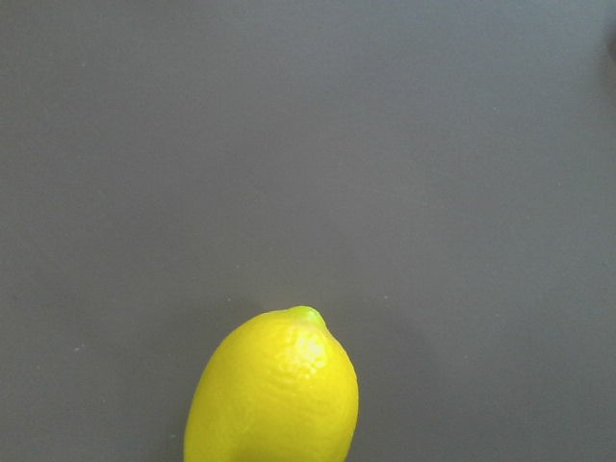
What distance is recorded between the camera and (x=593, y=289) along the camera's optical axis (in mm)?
255

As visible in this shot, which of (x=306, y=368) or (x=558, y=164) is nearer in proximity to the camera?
(x=306, y=368)

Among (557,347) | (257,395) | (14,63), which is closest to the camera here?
(257,395)

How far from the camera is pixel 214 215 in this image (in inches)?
8.76

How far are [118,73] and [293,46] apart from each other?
0.089m

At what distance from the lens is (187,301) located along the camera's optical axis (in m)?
0.217

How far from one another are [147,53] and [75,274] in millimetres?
114

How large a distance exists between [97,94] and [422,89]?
0.553 feet

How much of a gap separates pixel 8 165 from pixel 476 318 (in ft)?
0.808

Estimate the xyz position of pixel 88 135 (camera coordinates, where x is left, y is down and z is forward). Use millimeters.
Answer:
(106, -47, 215)

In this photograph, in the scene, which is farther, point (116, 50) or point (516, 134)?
point (516, 134)

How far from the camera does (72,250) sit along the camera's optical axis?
0.689ft

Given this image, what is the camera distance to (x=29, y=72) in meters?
0.213

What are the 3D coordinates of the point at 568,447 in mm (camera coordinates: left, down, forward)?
(-143, 117, 244)

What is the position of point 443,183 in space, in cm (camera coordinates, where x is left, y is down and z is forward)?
(-7.4, -2.8, 24.5)

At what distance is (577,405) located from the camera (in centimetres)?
24.7

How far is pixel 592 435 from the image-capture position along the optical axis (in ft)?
0.811

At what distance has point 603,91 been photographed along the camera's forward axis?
10.53 inches

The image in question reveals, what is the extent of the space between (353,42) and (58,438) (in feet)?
0.799

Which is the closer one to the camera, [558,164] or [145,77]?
[145,77]

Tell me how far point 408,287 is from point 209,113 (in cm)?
13.7

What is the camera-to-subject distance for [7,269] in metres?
0.204

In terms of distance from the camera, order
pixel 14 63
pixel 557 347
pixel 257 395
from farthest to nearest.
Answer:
1. pixel 557 347
2. pixel 14 63
3. pixel 257 395
